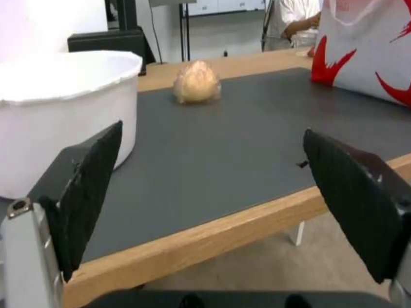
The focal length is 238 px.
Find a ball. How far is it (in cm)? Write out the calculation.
Position in the image: (197, 81)
Edge pixels: (173, 84), (220, 79)
Size in pixels = √((220 − 173)² + (84 − 79)²) = 47 px
Actual size ≈ 9.8 cm
Depth = focal length × actual size ÷ size in pixels = 238 × 9.8 ÷ 47 = 49.6 cm
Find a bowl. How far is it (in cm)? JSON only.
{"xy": [47, 111], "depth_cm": 23.0}
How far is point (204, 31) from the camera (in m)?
3.12
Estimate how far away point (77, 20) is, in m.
0.73
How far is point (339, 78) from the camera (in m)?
0.52
